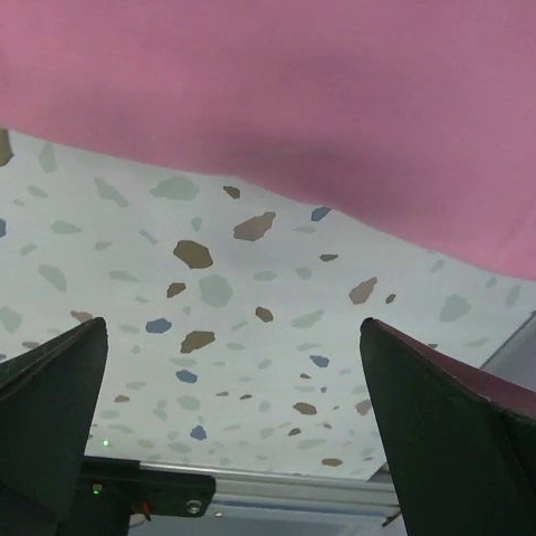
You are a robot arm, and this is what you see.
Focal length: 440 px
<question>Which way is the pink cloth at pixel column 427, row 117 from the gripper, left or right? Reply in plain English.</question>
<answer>Aligning the TCP with the pink cloth requires a shift to the right.</answer>
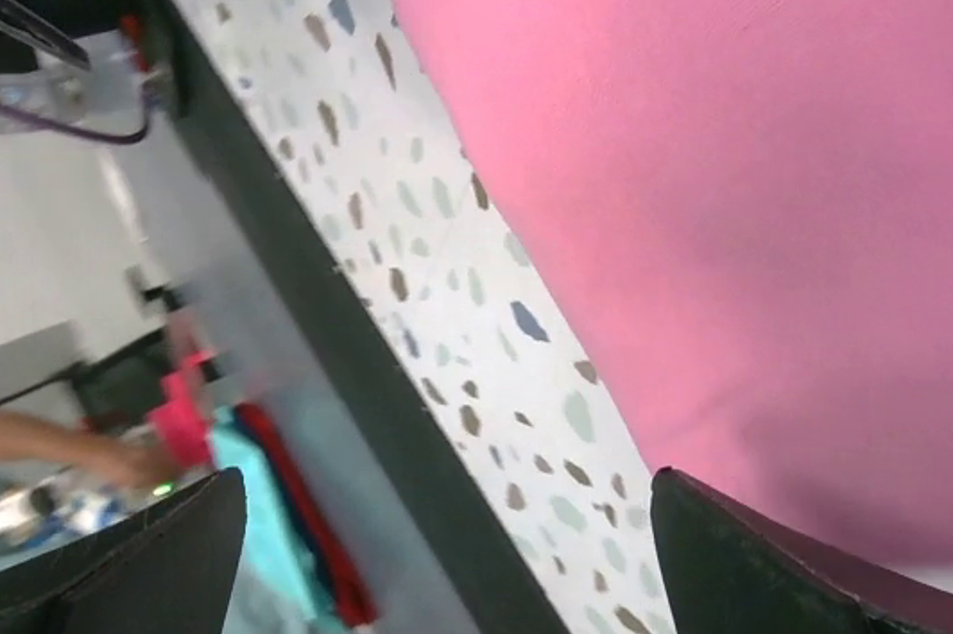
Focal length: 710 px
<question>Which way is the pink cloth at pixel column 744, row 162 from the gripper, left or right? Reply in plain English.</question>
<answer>Aligning the TCP with the pink cloth requires a shift to the right.</answer>
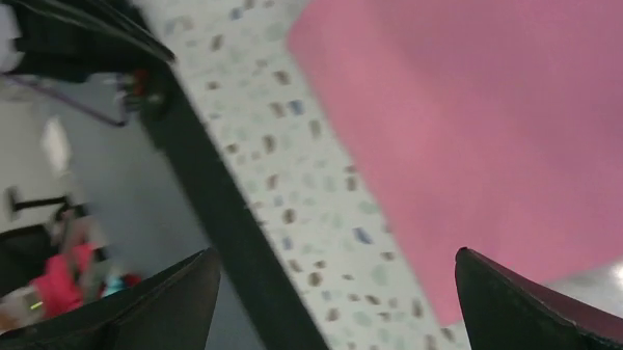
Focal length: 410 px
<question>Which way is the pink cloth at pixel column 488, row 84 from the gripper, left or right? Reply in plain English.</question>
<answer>Aligning the TCP with the pink cloth at pixel column 488, row 84 requires a shift to the right.</answer>
